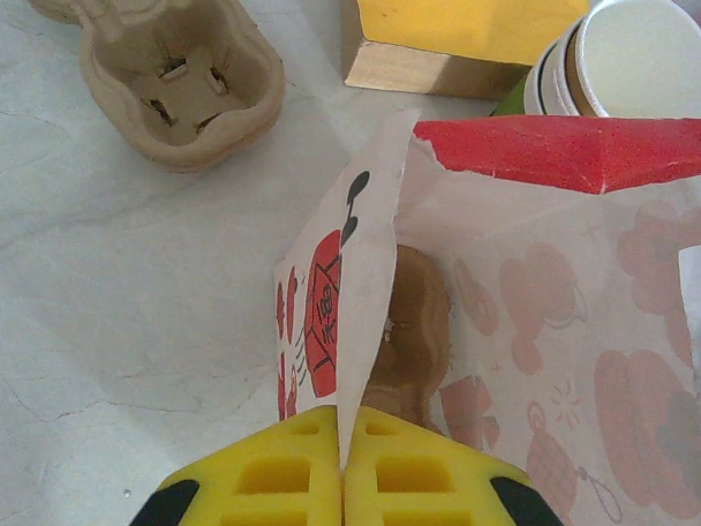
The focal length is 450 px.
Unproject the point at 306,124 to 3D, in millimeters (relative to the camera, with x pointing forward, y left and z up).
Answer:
(340, 33, 105)

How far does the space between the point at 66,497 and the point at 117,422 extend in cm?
5.1

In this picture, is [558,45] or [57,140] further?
[57,140]

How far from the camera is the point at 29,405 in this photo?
10.79 inches

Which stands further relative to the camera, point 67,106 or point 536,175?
point 67,106

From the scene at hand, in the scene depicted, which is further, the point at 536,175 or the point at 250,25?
the point at 250,25

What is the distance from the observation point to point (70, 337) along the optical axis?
0.933 feet

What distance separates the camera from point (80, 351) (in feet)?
0.934

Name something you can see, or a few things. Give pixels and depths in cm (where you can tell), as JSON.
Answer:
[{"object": "brown pulp carrier", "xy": [414, 329]}, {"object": "spare pulp carrier", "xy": [183, 81], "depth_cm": 30.3}]

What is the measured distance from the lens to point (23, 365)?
276 mm

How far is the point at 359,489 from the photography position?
0.062 meters

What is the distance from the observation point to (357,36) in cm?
31.1

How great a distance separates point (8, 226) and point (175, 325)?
12.4 centimetres

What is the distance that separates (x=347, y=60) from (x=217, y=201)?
144mm

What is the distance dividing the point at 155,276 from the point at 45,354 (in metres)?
0.082

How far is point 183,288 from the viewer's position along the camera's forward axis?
0.304 m

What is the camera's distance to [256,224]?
12.66 inches

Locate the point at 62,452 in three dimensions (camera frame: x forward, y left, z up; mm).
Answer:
(275, 179, -118)
